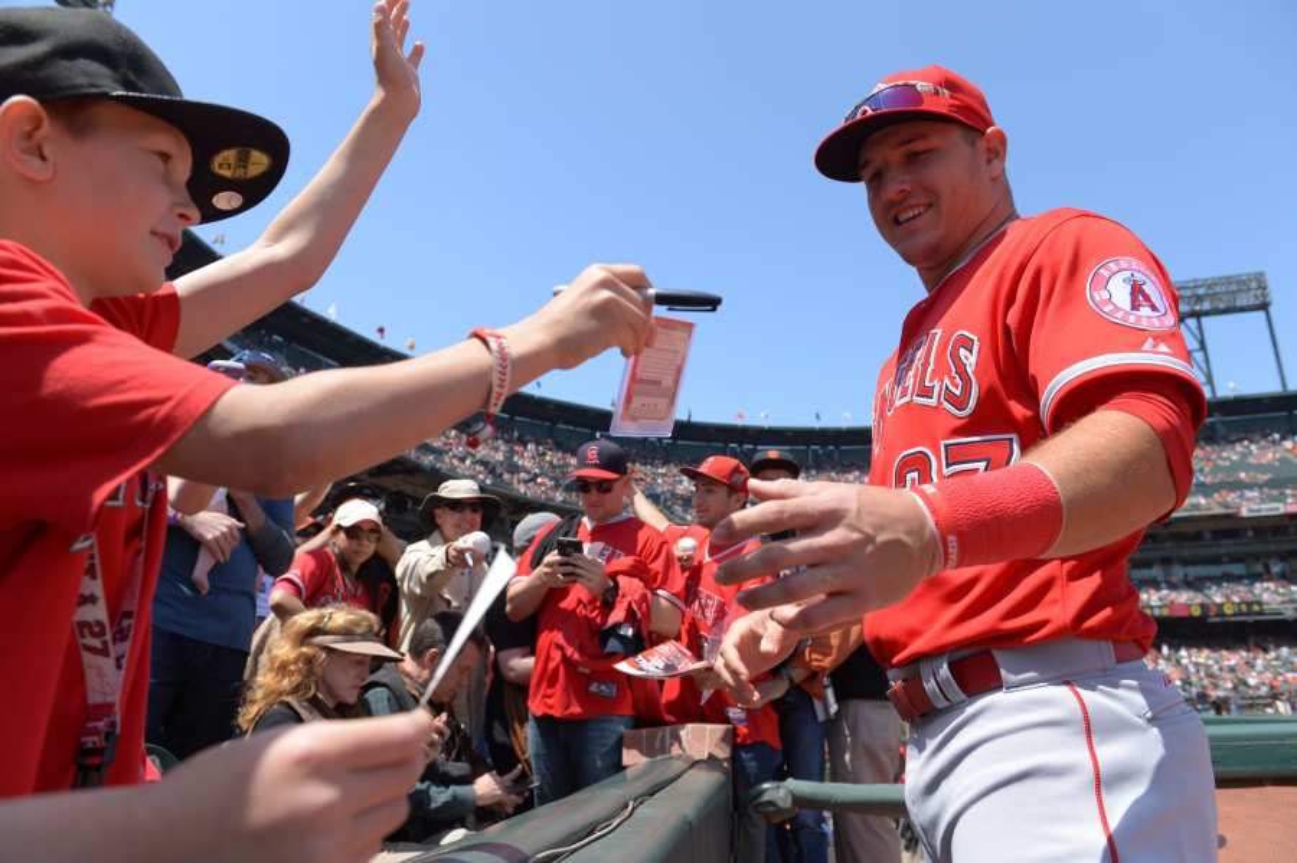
deeper of the red baseball cap @ (898, 108) and the surface at (379, 405) = red baseball cap @ (898, 108)
the red wristband @ (995, 515) → the red baseball cap @ (898, 108) length (cm) = 66.2
depth at the surface at (1155, 407) (cm) = 94.4
the red wristband depth estimate (cm) = 85.4
closer to viewer the black sunglasses @ (895, 98) vs the surface at (1139, 415) = surface at (1139, 415)
